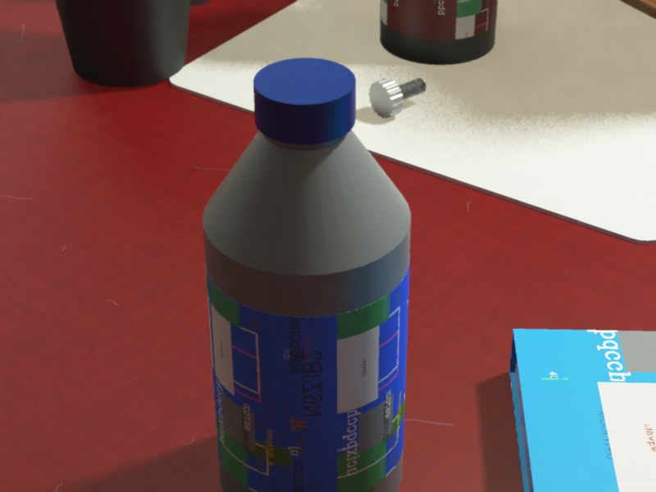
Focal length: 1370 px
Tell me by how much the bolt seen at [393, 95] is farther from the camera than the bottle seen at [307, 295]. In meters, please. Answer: 0.282 m
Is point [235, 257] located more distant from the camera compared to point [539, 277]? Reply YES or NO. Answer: NO
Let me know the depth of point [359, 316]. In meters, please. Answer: 0.411 m
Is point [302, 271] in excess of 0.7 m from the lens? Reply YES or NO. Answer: NO
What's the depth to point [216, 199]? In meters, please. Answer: 0.419 m
